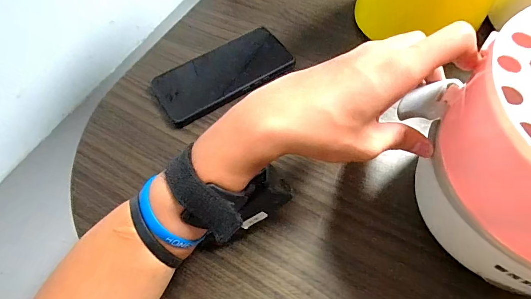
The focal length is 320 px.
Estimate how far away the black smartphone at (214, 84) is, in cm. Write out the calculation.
Edge pixels: (160, 108), (283, 44)
Physical size across the view ≈ 16.9 cm
Size in the image = √((283 − 160)² + (108 − 44)²) = 139 px
Distance = focal length × physical size / size in the image = 320 × 16.9 / 139 = 38.9 cm
